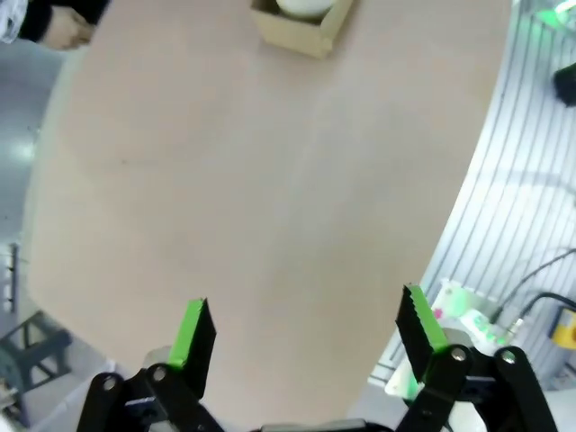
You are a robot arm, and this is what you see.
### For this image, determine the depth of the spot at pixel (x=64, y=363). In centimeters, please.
157.3

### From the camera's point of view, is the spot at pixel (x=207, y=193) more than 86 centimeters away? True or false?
False.

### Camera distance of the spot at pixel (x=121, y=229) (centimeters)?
43.7

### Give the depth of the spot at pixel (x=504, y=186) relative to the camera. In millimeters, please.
492

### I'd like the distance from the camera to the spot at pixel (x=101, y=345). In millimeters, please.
467

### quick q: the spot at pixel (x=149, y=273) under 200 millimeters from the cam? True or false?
False.

